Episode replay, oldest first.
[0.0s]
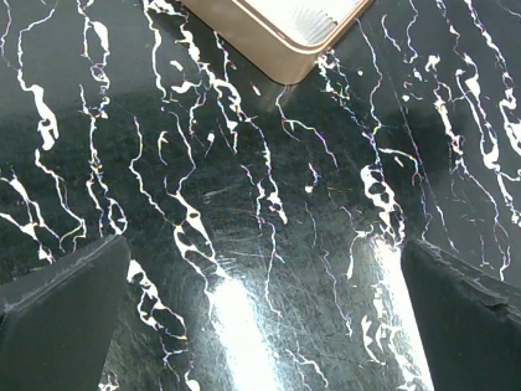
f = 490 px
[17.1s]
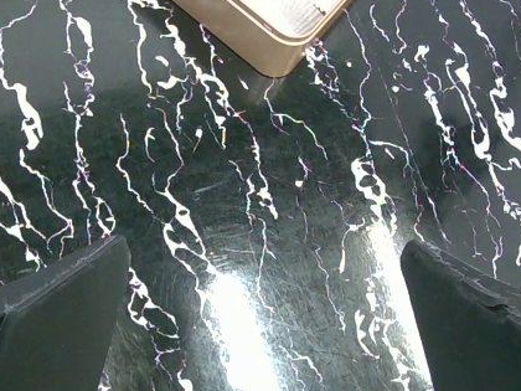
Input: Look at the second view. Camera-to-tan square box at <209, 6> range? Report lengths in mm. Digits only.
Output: 381
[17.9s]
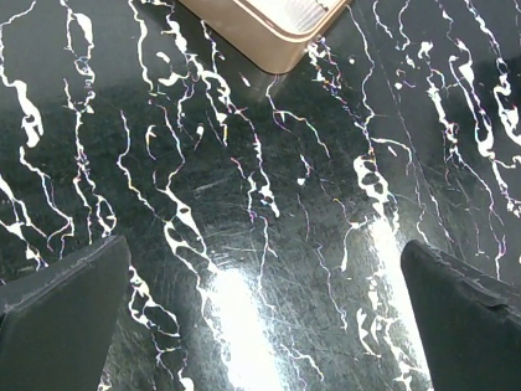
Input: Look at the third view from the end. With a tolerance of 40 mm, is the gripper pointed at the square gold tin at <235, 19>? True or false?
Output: false
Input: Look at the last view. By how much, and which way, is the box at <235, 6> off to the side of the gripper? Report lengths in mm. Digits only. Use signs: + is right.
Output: -28
